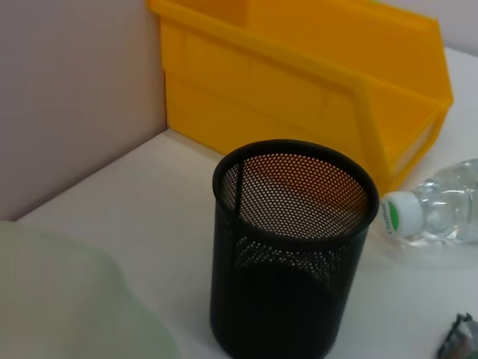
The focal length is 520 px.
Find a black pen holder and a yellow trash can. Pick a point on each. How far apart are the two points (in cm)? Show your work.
Black pen holder: pixel (294, 257), depth: about 23.5 cm
Yellow trash can: pixel (315, 77), depth: about 34.4 cm
Offset in the image plane: about 11.0 cm
Depth offset = 34.4 - 23.5 = 10.9 cm
Distance = sqrt(offset in the image plane^2 + depth offset^2) = sqrt(11.0^2 + 10.9^2) = 15.5 cm
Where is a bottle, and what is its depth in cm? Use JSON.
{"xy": [464, 200], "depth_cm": 36.6}
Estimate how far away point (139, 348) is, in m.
0.258
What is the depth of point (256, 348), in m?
0.285
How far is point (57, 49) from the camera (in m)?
0.347
